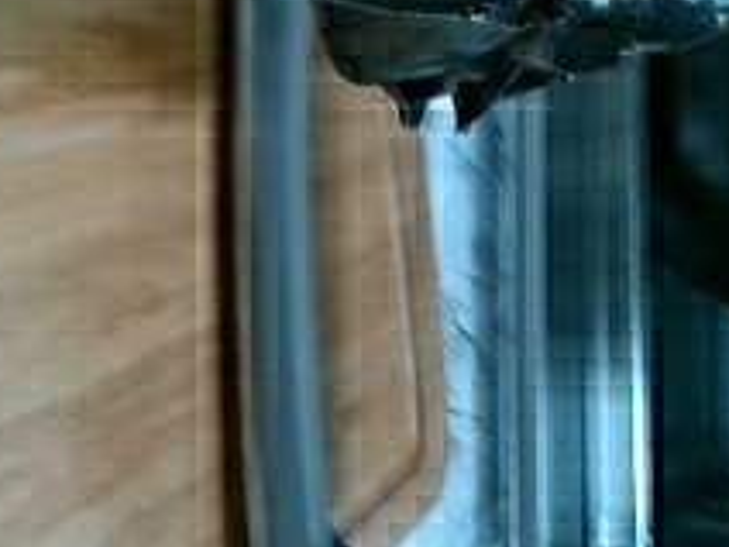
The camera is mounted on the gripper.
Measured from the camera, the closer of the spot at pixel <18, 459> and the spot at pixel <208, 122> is the spot at pixel <18, 459>.
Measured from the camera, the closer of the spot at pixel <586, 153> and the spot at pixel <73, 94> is the spot at pixel <73, 94>.
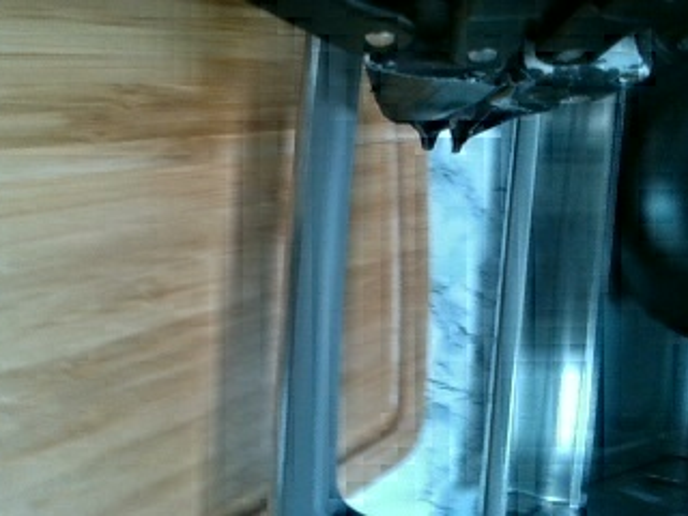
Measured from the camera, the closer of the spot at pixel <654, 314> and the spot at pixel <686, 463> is the spot at pixel <654, 314>.
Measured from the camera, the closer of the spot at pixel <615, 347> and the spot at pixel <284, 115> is the spot at pixel <284, 115>.
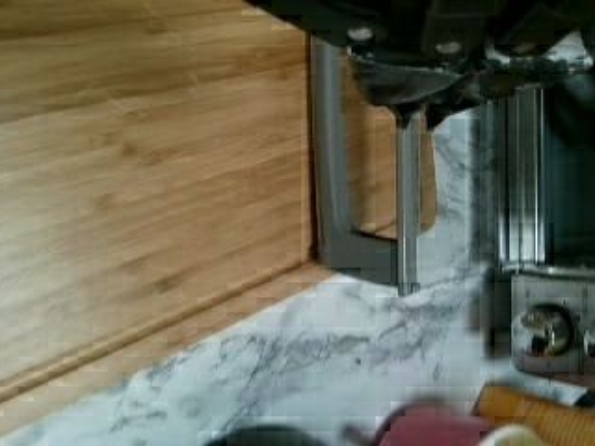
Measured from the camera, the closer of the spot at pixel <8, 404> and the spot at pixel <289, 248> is the spot at pixel <8, 404>.
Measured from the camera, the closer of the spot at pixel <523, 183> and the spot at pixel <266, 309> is the spot at pixel <266, 309>.
